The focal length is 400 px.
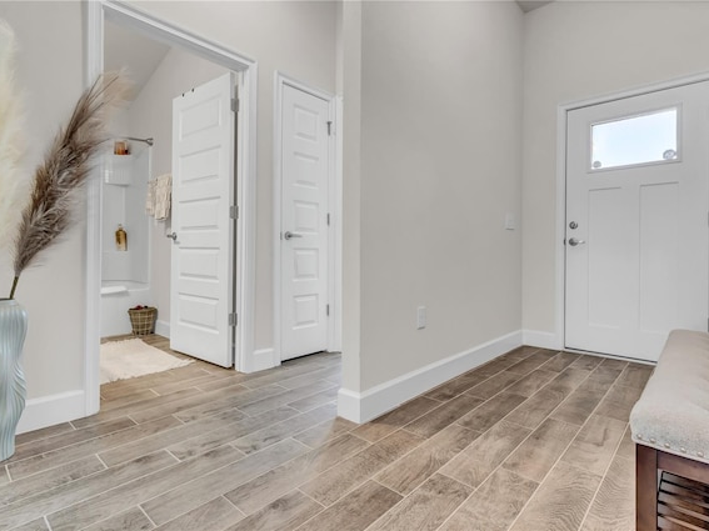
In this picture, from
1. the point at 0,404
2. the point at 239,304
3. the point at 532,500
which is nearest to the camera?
the point at 532,500

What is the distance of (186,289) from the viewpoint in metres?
3.14

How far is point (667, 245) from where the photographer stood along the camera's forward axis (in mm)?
2764

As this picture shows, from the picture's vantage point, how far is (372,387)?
1.96 metres

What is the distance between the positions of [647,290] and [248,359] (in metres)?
2.91

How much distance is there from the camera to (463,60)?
8.72ft

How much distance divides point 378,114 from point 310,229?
4.40 ft

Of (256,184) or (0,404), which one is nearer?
(0,404)

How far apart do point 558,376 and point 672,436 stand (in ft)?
5.46

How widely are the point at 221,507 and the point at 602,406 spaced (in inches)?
74.6

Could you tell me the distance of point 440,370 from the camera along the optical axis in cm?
240

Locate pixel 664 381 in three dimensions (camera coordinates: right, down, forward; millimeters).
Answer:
(978, 367, 1218)

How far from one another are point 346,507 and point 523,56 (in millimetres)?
3731

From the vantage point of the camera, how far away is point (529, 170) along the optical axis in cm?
343

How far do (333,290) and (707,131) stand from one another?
288 cm

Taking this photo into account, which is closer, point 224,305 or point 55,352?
point 55,352

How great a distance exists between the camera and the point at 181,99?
3.23 m

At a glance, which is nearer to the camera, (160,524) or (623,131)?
(160,524)

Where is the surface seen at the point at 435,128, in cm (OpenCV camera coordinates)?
(50, -83, 239)

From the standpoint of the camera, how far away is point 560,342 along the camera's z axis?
324 cm

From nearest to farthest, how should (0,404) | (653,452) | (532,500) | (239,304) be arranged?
(653,452), (532,500), (0,404), (239,304)

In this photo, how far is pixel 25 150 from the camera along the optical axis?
181 centimetres

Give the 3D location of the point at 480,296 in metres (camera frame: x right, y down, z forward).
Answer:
(0.92, 0.23, 2.85)
